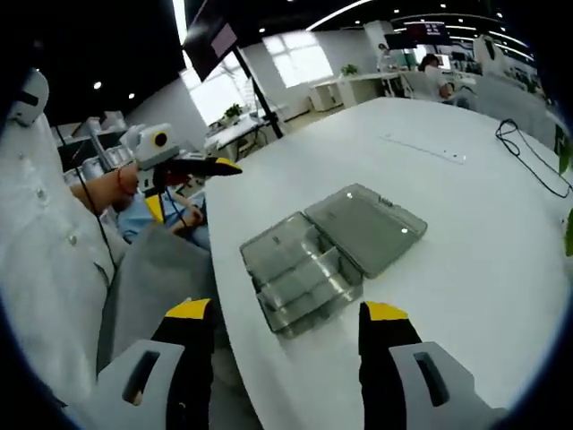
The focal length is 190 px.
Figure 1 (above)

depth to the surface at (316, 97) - 13 ft.
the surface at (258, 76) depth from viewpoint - 13 ft.
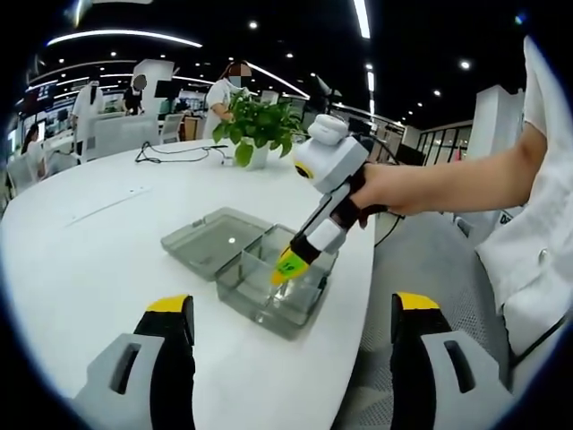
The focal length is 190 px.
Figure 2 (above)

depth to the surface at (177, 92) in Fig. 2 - 9 ft.
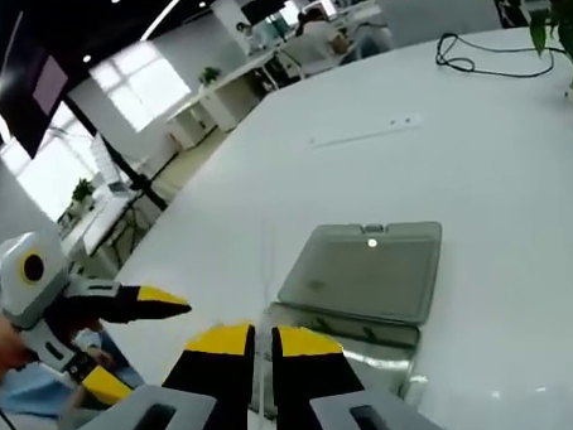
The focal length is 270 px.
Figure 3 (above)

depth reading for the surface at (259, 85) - 14 ft.
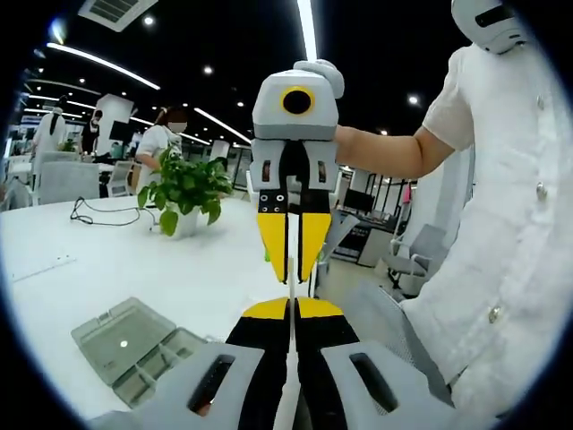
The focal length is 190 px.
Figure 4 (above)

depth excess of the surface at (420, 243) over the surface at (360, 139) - 5 ft.
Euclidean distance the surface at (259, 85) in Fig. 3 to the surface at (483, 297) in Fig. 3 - 15 ft.
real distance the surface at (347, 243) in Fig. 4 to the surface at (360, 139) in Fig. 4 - 9 ft.
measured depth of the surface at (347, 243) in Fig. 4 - 10 ft.
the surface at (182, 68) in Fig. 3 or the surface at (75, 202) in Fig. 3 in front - The surface at (75, 202) in Fig. 3.
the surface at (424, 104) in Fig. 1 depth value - 2 ft.
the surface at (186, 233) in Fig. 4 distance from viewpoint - 2 ft.
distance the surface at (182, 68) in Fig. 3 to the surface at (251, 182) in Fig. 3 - 19 ft.
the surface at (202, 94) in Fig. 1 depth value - 12 ft.
